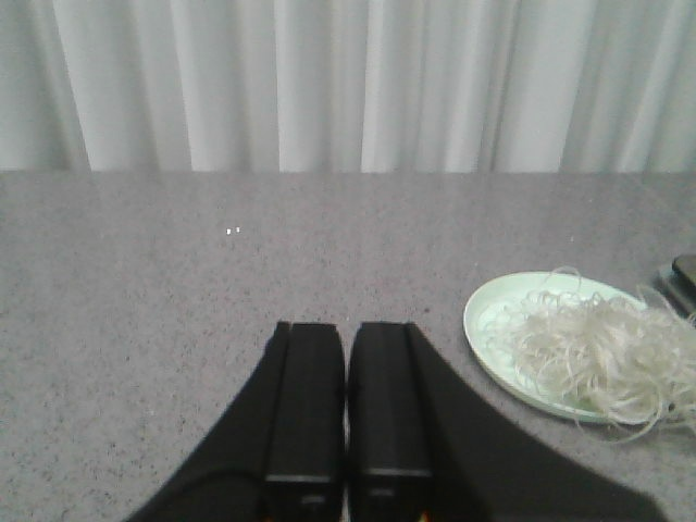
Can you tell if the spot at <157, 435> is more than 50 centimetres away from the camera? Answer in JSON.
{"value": false}
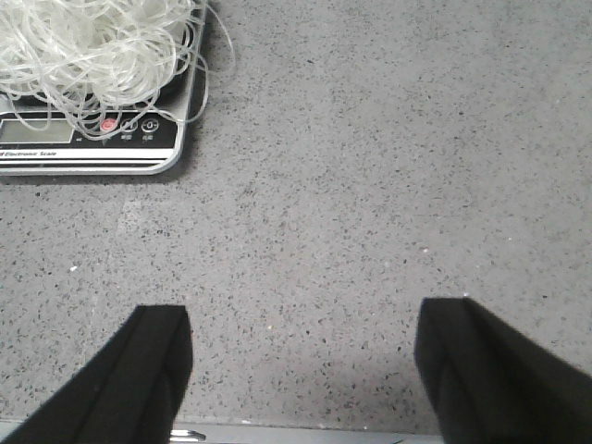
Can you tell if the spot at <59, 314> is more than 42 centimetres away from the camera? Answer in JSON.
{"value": false}
